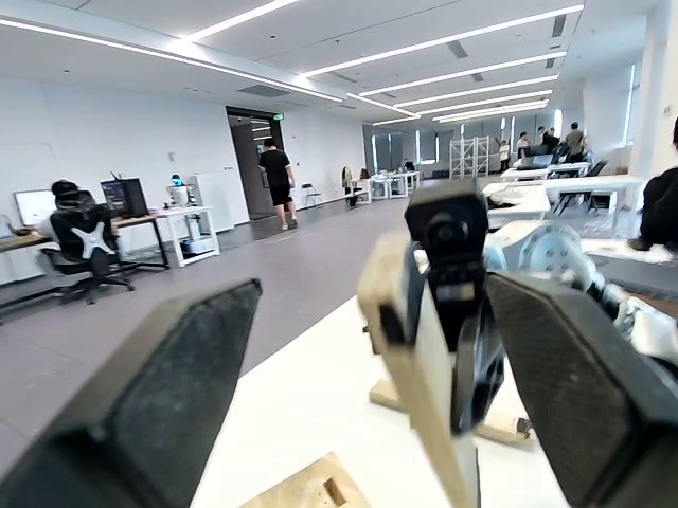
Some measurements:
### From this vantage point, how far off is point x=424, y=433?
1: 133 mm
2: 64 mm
1

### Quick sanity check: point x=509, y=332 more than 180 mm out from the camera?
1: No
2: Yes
1

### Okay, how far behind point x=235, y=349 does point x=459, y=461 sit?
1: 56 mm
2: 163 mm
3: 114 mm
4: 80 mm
1

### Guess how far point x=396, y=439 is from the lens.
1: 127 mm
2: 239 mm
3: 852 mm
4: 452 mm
4

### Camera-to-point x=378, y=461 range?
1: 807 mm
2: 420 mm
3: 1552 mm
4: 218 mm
2

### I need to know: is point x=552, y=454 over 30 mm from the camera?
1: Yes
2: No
1

